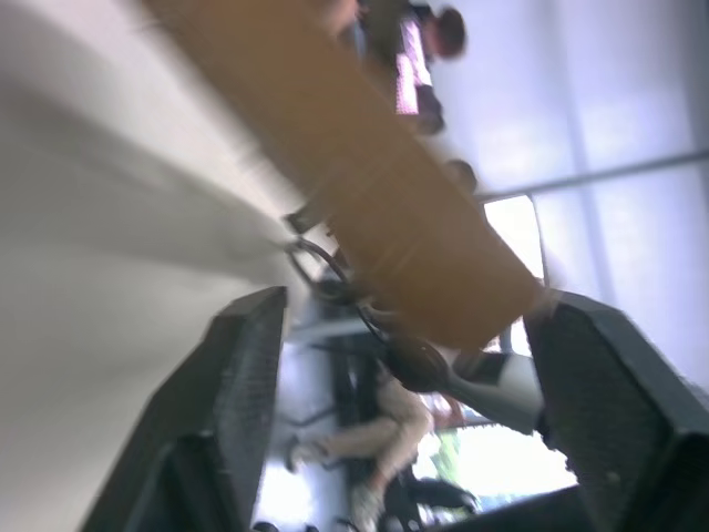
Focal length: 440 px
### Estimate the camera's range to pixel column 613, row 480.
Roughly 6.9cm from the viewpoint.

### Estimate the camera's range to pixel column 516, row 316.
Roughly 8.4cm from the viewpoint.

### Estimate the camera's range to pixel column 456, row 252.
Roughly 8.6cm from the viewpoint.

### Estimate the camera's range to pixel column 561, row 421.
Roughly 8.5cm from the viewpoint.

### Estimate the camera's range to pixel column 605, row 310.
Roughly 7.7cm from the viewpoint.

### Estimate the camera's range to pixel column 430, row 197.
Roughly 8.6cm from the viewpoint.

